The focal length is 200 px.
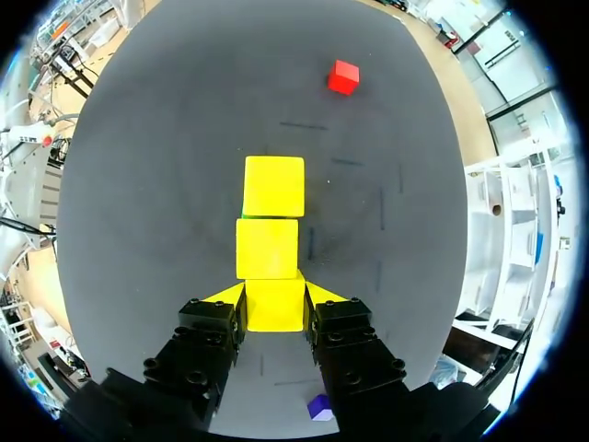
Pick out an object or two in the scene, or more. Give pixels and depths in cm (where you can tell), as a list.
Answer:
- red cube (342, 77): 17.5 cm
- yellow cube (274, 312): 9.1 cm
- purple cube (319, 405)

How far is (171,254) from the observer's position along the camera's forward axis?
169 mm

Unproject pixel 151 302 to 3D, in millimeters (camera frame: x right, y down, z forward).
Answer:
(-143, 96, 162)

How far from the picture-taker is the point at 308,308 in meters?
0.084

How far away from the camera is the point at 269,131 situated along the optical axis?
0.187 meters

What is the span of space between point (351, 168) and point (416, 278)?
0.538ft

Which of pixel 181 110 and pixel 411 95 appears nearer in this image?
pixel 181 110

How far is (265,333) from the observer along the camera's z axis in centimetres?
17.4

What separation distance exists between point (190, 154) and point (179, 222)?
7.0 cm

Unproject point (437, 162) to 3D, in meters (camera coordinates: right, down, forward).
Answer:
(0.229, -0.077, 0.211)

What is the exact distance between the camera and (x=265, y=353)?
17.2 cm

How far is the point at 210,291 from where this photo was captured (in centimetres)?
17.1

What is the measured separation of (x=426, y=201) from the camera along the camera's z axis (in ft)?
0.667

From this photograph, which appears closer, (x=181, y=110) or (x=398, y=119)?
(x=181, y=110)

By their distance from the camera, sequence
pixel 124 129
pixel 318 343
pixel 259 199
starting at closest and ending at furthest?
pixel 318 343 < pixel 259 199 < pixel 124 129

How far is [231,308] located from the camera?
0.238ft

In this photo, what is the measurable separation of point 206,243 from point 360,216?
15.6cm

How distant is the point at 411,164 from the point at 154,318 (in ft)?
1.187
